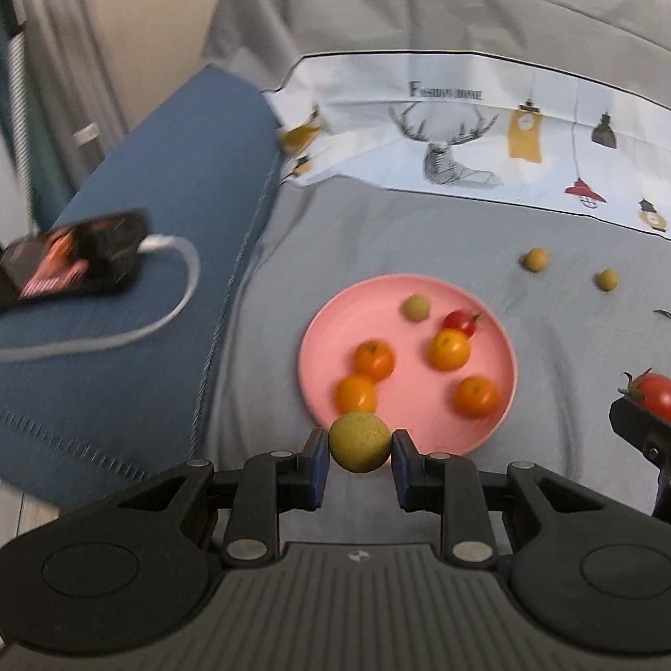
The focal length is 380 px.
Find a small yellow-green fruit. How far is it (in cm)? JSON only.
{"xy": [360, 442], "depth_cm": 12.9}
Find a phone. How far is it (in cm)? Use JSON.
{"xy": [73, 256], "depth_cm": 22.2}
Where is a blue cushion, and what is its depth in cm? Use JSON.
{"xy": [134, 293], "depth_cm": 23.6}
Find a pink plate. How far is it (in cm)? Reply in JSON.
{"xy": [413, 379], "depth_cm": 35.3}
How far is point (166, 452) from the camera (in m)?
0.243
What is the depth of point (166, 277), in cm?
25.6
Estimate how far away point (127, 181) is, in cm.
29.6
